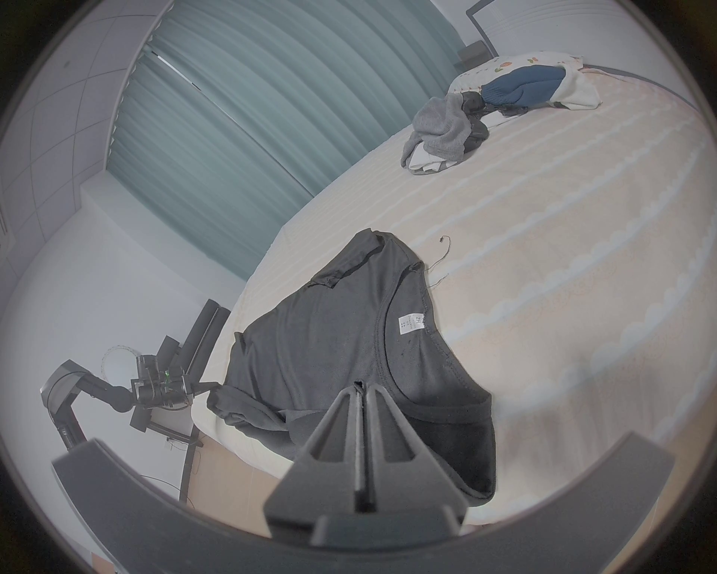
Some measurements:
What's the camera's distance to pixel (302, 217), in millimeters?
1087 millimeters
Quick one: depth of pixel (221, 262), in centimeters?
222.2 centimeters
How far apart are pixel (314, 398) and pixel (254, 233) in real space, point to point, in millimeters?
2170 millimeters
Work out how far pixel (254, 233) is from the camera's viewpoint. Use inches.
76.6 inches
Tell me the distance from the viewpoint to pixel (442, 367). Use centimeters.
14.8 centimeters
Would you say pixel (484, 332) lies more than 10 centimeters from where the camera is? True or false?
true
